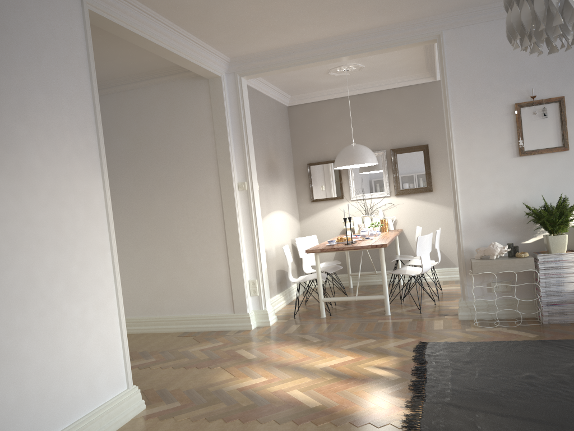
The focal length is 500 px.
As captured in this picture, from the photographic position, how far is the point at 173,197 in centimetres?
534

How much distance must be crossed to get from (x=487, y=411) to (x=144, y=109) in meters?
4.38

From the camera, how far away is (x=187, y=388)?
359 cm

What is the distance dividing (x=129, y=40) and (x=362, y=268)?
4467 mm

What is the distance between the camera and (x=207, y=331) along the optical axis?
5245mm

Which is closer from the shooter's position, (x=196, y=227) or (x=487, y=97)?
(x=487, y=97)

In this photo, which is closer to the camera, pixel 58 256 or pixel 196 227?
pixel 58 256

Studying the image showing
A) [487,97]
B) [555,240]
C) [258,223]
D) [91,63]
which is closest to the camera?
[91,63]

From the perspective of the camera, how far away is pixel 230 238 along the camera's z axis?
5160mm

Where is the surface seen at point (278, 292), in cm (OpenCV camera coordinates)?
(-11, 85, 611)

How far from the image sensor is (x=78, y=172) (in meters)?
2.94

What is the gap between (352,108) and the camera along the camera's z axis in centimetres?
696

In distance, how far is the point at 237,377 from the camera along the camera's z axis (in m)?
3.70

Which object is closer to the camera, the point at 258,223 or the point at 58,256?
the point at 58,256

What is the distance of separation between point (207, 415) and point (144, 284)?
2.73 meters

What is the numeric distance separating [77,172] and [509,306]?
3763mm

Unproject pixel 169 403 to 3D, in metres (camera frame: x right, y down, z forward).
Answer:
(-0.79, 1.20, 3.32)

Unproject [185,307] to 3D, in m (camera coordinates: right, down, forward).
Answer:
(-1.10, 0.91, 5.38)

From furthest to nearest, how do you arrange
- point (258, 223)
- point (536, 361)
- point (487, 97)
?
1. point (258, 223)
2. point (487, 97)
3. point (536, 361)

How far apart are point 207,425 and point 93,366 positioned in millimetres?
749

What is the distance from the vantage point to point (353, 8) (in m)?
4.10

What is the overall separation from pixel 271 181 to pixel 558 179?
3198mm

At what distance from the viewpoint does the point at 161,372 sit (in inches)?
159
